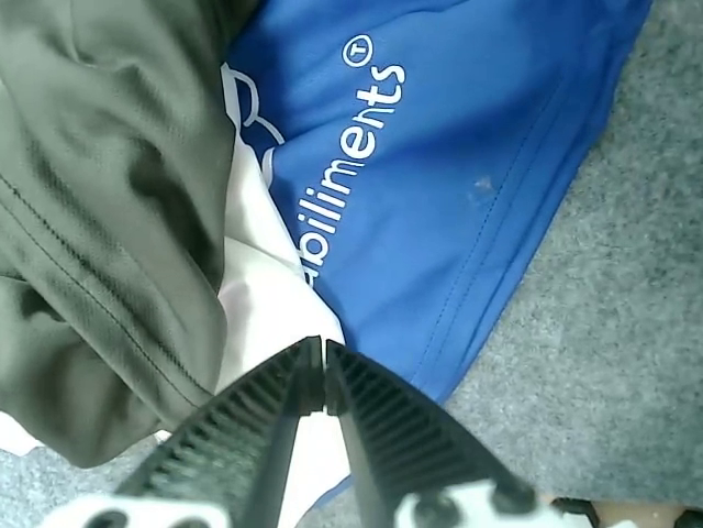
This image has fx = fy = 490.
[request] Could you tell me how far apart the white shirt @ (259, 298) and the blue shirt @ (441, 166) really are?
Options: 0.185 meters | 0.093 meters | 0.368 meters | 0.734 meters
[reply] 0.093 meters
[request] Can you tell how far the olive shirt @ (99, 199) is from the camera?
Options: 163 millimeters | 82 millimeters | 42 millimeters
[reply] 163 millimeters
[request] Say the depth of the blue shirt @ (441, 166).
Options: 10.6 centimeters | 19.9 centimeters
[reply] 19.9 centimeters
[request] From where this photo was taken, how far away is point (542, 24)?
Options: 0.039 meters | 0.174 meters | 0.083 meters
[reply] 0.174 meters
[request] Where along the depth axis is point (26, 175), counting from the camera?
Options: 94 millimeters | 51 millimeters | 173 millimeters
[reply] 173 millimeters
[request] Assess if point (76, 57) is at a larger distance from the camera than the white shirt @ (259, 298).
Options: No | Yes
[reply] No
